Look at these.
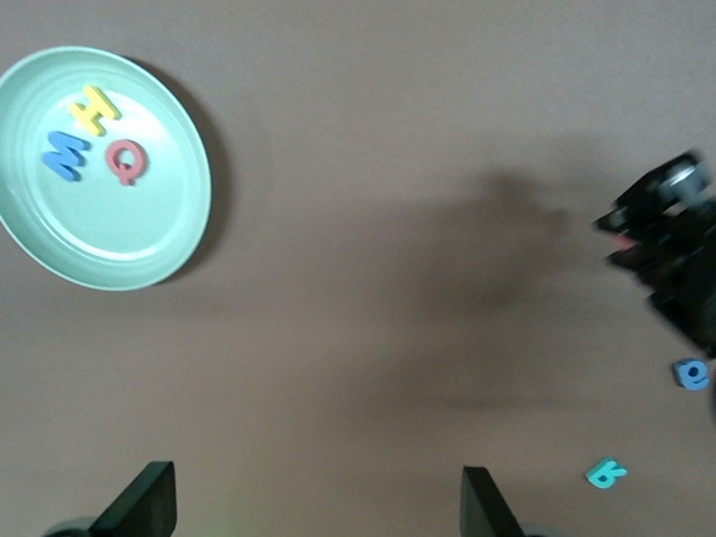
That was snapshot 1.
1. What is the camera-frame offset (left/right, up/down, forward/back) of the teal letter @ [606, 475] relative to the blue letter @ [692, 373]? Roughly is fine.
left by 6 centimetres, down by 11 centimetres, forward by 4 centimetres
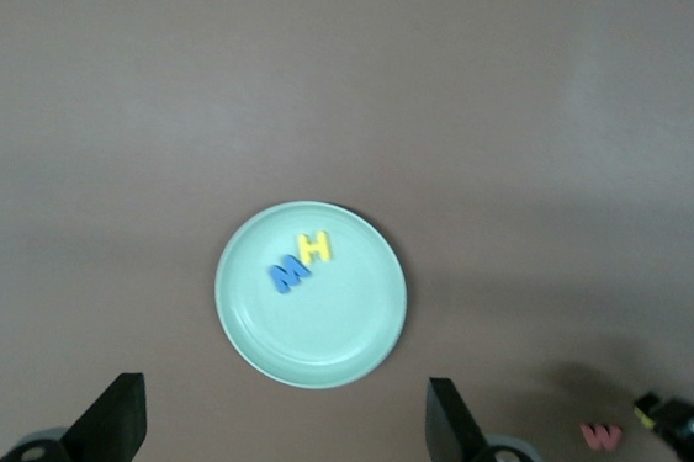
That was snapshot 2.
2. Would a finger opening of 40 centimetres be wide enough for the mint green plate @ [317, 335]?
yes
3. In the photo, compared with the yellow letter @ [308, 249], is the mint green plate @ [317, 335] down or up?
down
